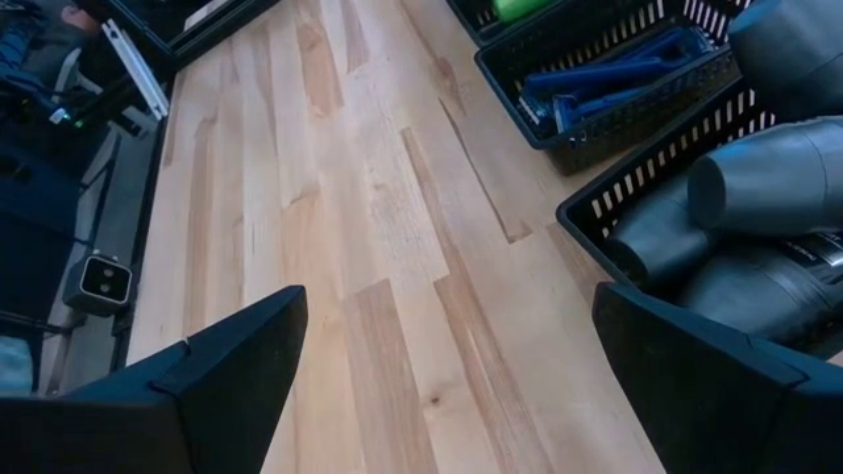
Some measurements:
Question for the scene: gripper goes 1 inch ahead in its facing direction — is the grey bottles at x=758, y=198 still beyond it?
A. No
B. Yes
B.

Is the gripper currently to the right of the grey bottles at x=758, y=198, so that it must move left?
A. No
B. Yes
A.

